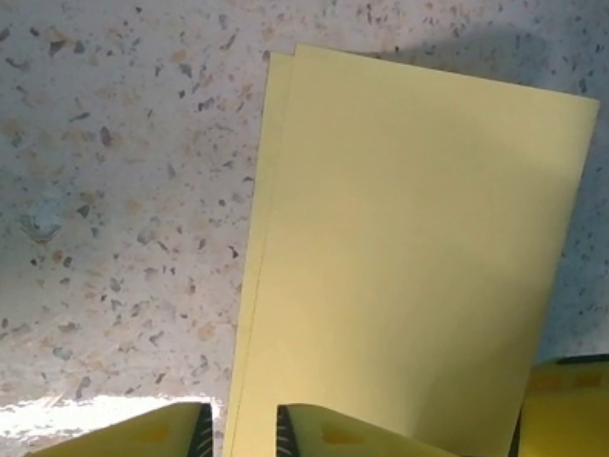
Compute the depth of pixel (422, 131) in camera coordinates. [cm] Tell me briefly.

In this image, the depth of pixel (422, 131) is roughly 15.2 cm.

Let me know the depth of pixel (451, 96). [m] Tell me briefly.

Relative to the camera, pixel (451, 96) sits at a depth of 0.152 m.

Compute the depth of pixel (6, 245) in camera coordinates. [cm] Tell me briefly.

Pixel (6, 245) has a depth from the camera of 10.6 cm.

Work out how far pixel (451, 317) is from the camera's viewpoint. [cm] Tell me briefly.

The distance between the lens and pixel (451, 317) is 16.5 cm.

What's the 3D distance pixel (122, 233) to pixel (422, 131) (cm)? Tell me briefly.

Measured point to point, pixel (122, 233) and pixel (422, 131) are 7.8 cm apart.

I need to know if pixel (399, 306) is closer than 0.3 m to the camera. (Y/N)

Y.

